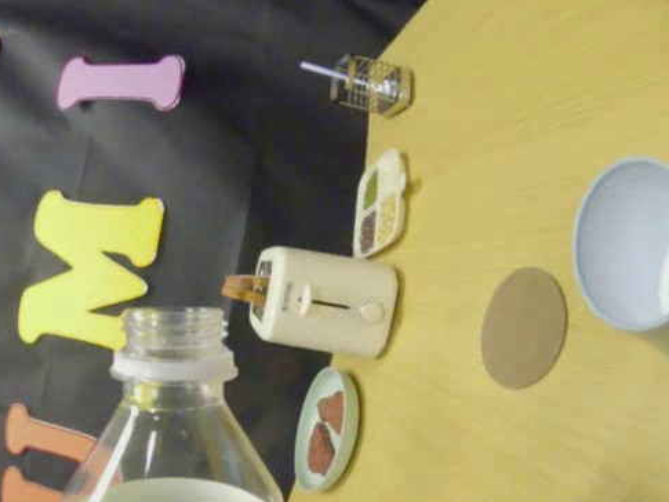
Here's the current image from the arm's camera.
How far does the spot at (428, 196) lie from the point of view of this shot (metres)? 0.616 m
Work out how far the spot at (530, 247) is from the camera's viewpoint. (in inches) 14.9 in
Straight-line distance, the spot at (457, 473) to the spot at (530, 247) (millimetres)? 235 mm
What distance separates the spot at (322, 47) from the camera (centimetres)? 90.9 cm
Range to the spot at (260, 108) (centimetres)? 85.8 cm
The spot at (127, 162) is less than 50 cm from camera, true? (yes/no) no
